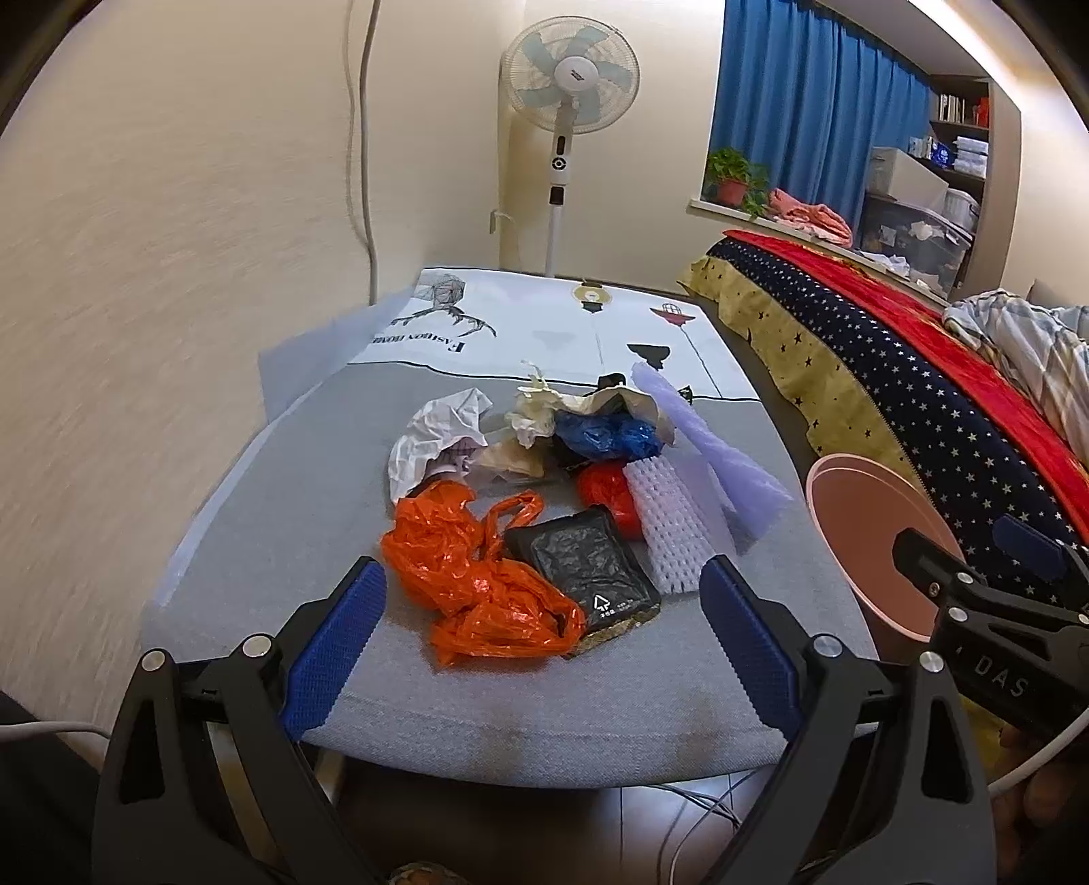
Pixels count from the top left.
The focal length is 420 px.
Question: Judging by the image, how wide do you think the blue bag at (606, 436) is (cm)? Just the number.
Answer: 3.2

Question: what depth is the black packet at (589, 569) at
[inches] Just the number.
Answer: 9.4

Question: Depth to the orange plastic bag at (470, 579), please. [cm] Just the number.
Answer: 20.6

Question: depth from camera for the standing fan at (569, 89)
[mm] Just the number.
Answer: 931

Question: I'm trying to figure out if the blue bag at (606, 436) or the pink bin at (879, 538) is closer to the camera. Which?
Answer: blue bag

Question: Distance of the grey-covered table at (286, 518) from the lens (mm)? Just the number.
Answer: 246

